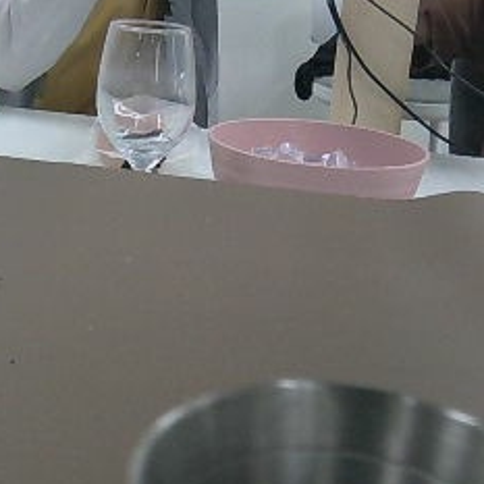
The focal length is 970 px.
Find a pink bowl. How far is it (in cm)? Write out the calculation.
Pixel: (385, 177)
Edges: (211, 145), (424, 167)
Apparent size = sqrt((424 - 211)^2 + (167 - 145)^2) = 214 px
Physical size: about 17.9 cm
Distance from the camera = focal length * physical size / apparent size = 970 * 17.9 / 214 = 81.1 cm
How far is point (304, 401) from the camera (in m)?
0.12
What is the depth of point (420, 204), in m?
0.65
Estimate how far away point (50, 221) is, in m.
0.56
